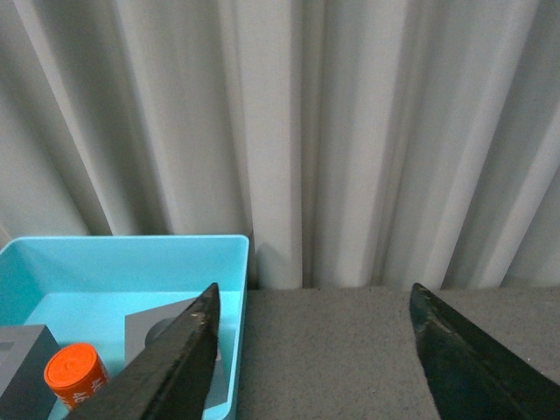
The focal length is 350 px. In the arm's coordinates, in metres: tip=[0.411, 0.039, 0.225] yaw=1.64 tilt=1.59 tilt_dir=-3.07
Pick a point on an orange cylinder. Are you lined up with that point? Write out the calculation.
Orange cylinder: at (74, 372)
Where the gripper would land if lowered vertically: below the image
Gap right in the image ≈ -0.209 m
Gap up in the image ≈ 0.131 m
Image right, in the arm's axes = (cos(yaw), sin(yaw)) = (cos(1.64), sin(1.64)) = (-0.069, 0.998)
Image up, in the arm's axes = (-sin(yaw), cos(yaw)) = (-0.998, -0.069)
Move = gap right × image right + gap up × image up = -0.209 × (-0.069, 0.998) + 0.131 × (-0.998, -0.069) = (-0.116, -0.218) m
New position = tip + move = (0.411, 0.039) + (-0.116, -0.218) = (0.295, -0.179) m
Length of the move = √((-0.116)² + (-0.218)²) = 0.247 m
Lined up (within 0.02 m)? 0.247 ≥ 0.02, so no
